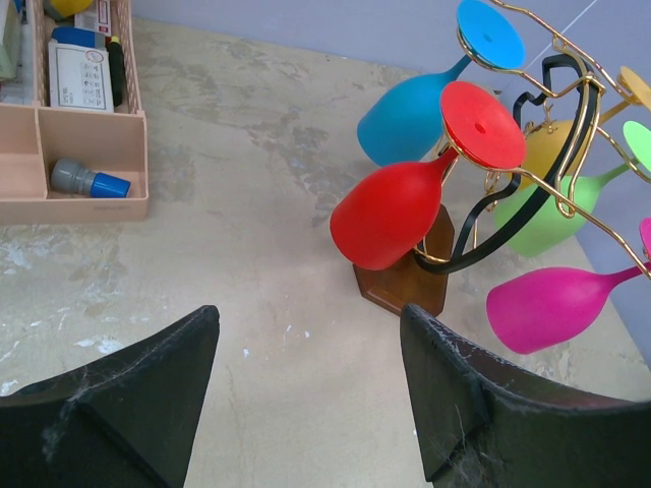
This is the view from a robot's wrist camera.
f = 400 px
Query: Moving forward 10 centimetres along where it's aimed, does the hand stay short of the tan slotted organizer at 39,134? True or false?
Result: true
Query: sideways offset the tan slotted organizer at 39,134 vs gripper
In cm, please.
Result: left by 23.2
